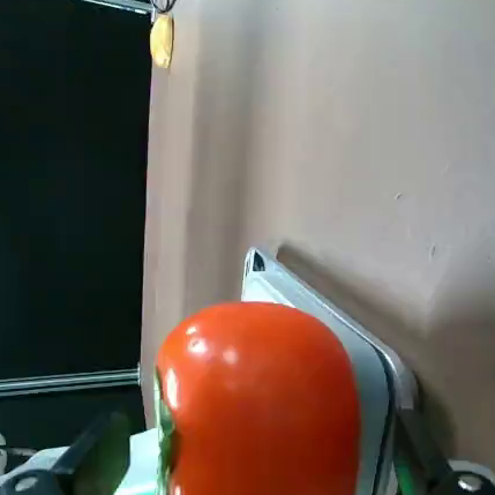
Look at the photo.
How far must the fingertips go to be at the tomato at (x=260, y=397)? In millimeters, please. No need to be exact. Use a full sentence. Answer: Measured from the fingertips, the tomato at (x=260, y=397) is 32 mm away.
